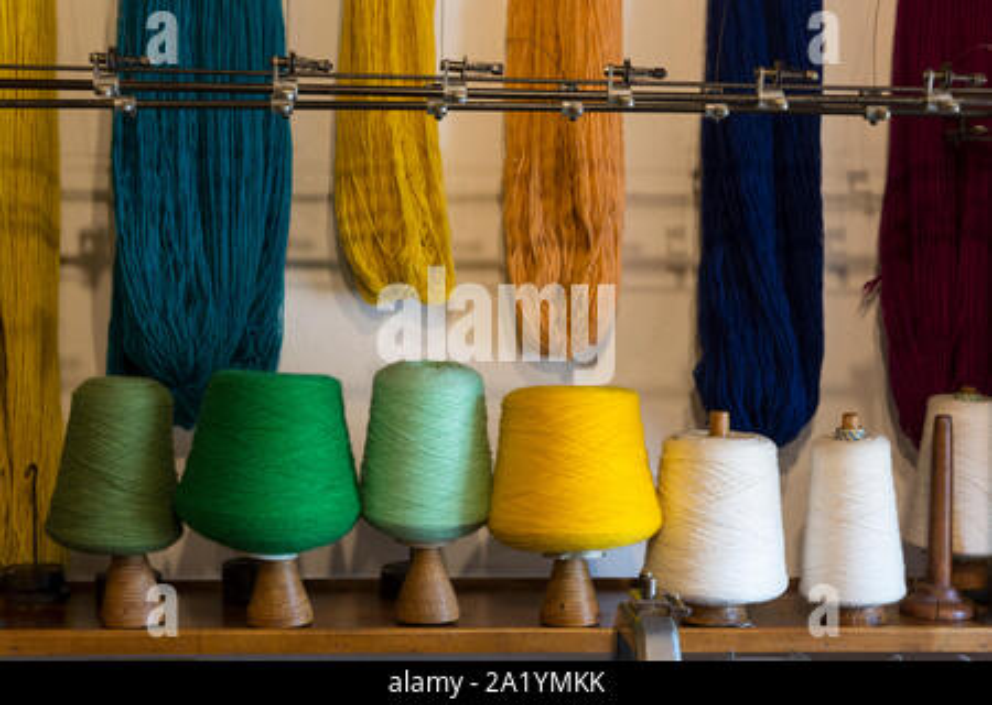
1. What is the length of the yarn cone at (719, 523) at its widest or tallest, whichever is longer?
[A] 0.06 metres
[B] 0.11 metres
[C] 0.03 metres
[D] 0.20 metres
[D] 0.20 metres
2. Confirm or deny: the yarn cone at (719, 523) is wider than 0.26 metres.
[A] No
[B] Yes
[A] No
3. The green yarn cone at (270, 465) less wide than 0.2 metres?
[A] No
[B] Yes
[B] Yes
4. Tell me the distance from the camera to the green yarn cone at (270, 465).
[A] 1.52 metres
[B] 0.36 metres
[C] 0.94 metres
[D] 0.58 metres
[A] 1.52 metres
